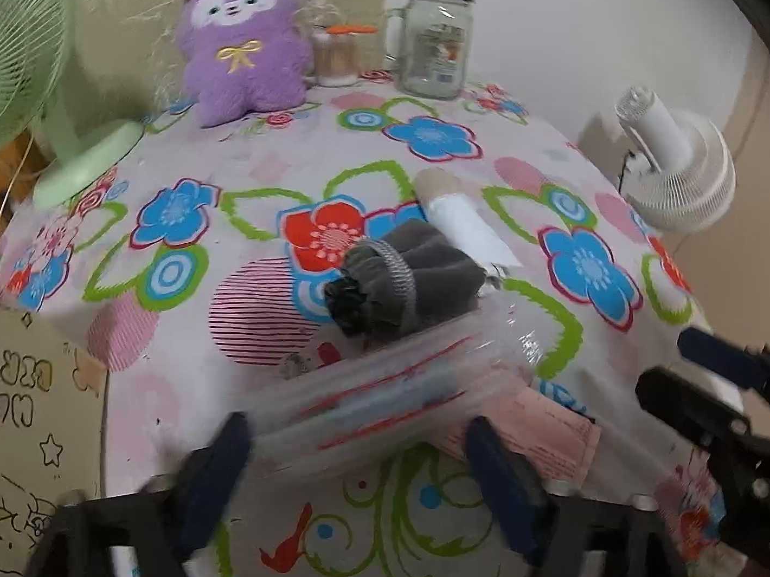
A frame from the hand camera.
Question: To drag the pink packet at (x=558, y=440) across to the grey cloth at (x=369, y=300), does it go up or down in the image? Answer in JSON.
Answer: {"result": "up"}

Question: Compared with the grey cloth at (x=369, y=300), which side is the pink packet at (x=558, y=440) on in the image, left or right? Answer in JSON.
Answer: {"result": "right"}

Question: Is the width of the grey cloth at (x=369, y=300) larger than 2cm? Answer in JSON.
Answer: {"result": true}

